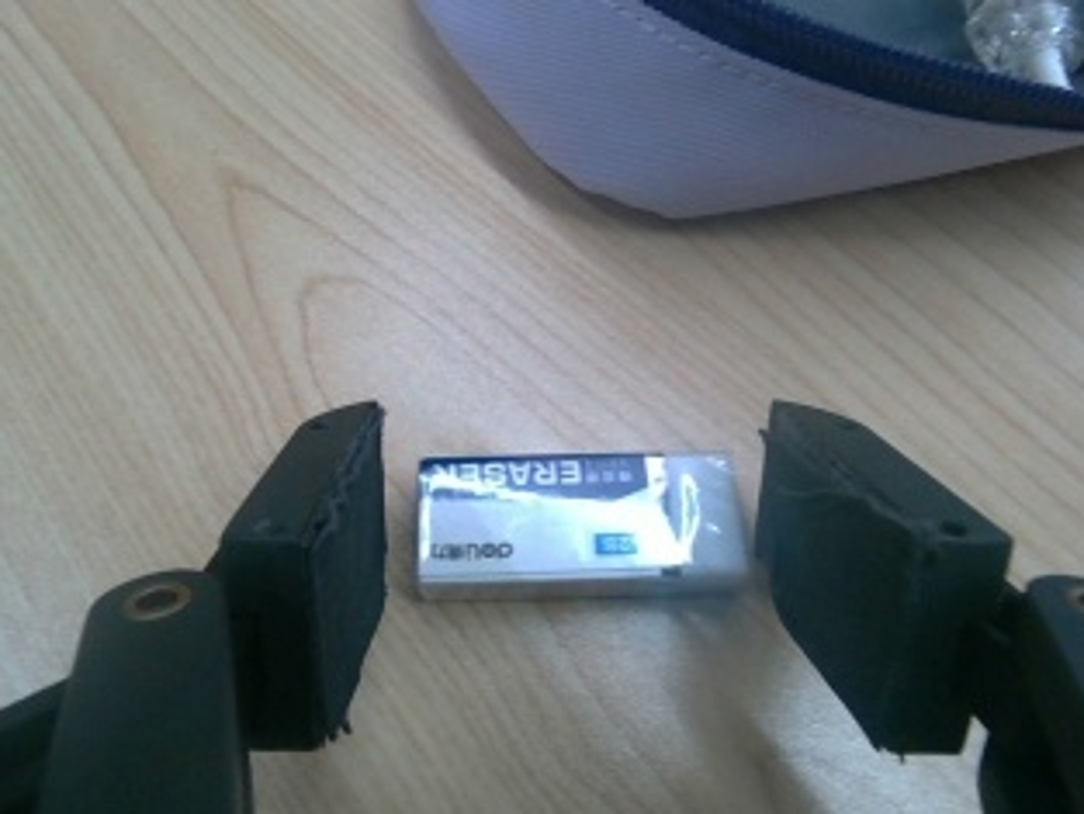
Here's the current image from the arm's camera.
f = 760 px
In real life, the small wrapped eraser is about 0.042 metres long.
The depth of the open pencil case is 0.108 metres.
The width across the small wrapped eraser works out to 0.018 metres.
Relative to the camera, the small wrapped eraser sits at a depth of 0.098 metres.
